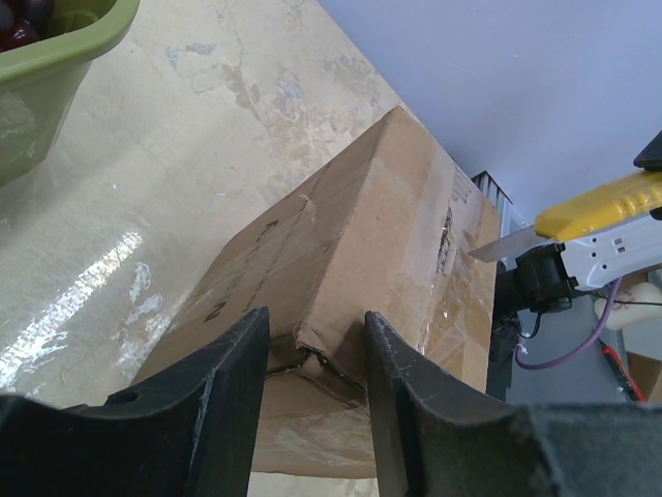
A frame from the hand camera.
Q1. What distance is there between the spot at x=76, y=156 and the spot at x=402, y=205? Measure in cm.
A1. 27.6

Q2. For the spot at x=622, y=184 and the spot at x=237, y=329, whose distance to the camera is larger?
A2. spot at x=622, y=184

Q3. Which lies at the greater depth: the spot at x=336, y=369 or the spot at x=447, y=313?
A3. spot at x=447, y=313

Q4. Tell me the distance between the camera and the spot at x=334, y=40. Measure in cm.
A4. 63.4

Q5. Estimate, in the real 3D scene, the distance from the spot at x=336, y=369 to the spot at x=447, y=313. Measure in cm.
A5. 7.2

